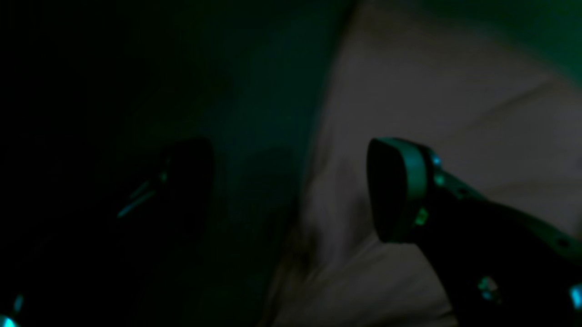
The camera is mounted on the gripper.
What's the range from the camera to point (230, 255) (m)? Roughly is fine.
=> approx. 0.17 metres
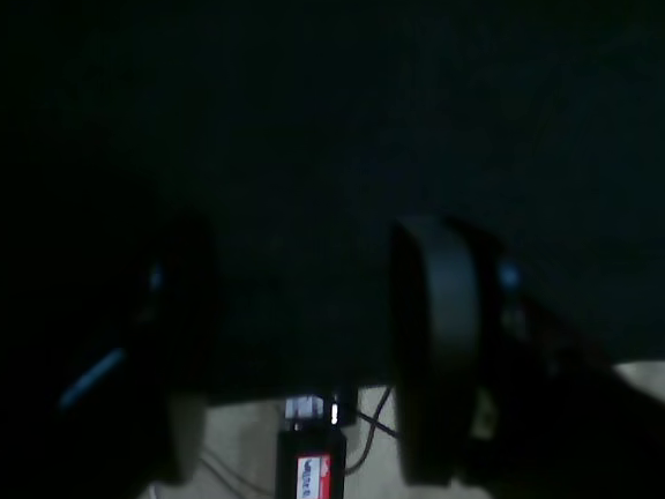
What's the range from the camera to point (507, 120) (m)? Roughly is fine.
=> approx. 0.17 metres
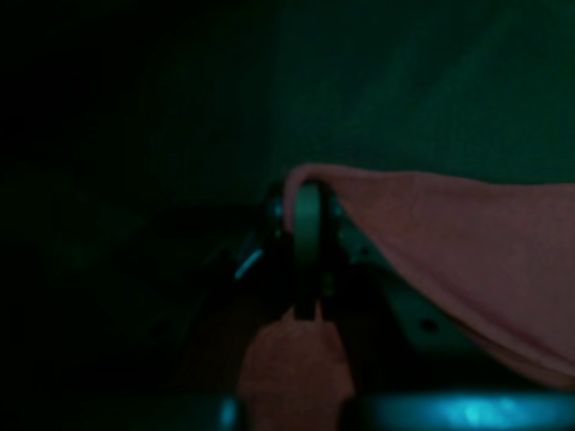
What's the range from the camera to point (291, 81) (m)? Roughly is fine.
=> approx. 0.20 metres
